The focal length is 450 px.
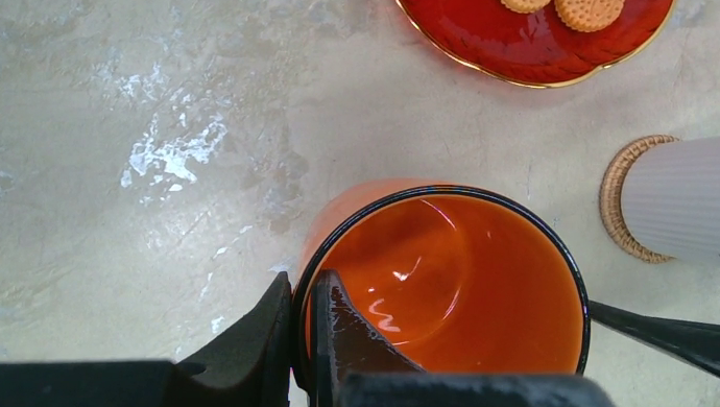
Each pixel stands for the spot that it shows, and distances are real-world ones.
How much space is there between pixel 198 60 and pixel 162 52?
0.079 ft

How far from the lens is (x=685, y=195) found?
0.954 ft

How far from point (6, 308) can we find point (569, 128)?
0.418m

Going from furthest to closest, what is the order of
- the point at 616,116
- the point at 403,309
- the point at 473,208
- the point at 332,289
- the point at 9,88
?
the point at 616,116 > the point at 9,88 > the point at 403,309 > the point at 473,208 > the point at 332,289

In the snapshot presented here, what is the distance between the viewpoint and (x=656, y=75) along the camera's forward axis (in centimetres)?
36.0

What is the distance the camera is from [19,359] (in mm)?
285

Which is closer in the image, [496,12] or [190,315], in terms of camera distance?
[190,315]

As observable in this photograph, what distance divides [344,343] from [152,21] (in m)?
0.285

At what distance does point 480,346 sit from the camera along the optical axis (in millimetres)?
170

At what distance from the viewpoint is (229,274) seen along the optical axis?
0.307m

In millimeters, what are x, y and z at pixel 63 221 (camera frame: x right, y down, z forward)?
(-197, 12, 285)

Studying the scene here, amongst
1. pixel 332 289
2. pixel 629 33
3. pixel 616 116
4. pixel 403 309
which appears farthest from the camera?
pixel 616 116

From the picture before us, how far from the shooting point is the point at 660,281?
371mm

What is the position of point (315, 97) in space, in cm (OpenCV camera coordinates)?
(-3.1, -7.4, 31.1)

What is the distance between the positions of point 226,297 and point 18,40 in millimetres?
216

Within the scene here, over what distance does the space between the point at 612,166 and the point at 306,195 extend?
235 millimetres

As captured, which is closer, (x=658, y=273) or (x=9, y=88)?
(x=9, y=88)

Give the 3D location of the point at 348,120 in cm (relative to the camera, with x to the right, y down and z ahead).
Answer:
(-0.9, -5.8, 31.7)

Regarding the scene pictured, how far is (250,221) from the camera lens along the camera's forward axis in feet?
1.011

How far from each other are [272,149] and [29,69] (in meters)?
0.164

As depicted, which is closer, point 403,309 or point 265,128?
point 403,309

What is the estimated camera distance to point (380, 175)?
12.75 inches

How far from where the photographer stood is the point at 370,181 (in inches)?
12.67
